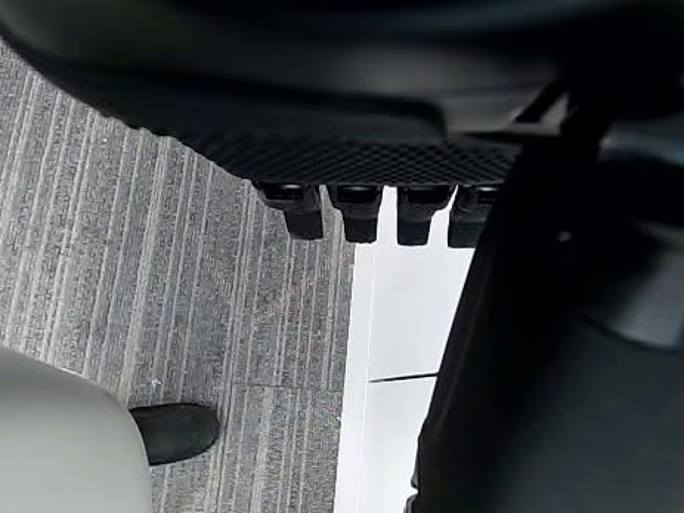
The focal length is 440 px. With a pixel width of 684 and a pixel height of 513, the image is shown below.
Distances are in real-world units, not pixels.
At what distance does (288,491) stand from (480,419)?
0.593 m

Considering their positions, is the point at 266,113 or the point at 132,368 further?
the point at 132,368

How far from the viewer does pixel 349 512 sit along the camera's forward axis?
50.4 cm

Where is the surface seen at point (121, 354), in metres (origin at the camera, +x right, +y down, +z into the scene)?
(-0.262, 0.119, 0.549)

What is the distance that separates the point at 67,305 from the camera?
54.8 centimetres

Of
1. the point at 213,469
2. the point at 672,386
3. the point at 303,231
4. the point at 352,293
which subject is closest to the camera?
the point at 672,386

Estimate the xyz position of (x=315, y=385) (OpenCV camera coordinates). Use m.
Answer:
(-0.037, 0.179, 0.605)

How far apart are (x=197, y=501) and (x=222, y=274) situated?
28.6 centimetres

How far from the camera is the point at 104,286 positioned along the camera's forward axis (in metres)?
0.566

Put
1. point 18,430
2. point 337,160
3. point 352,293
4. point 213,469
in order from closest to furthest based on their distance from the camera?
point 337,160, point 18,430, point 213,469, point 352,293

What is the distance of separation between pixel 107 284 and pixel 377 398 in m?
0.355

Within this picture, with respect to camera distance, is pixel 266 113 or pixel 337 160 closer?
pixel 266 113

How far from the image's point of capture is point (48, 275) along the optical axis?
0.552m

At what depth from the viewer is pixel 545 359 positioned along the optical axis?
0.038m

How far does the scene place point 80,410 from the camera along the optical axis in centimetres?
13.0

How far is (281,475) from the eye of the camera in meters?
0.558

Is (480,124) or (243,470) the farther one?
(243,470)

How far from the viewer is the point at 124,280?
22.59 inches

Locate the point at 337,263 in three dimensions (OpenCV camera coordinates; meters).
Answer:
(-0.005, 0.012, 0.664)

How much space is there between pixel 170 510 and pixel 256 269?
0.315 metres

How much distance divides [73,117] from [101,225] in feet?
0.461

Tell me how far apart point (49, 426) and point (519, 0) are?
0.128m

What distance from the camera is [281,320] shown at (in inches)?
24.27
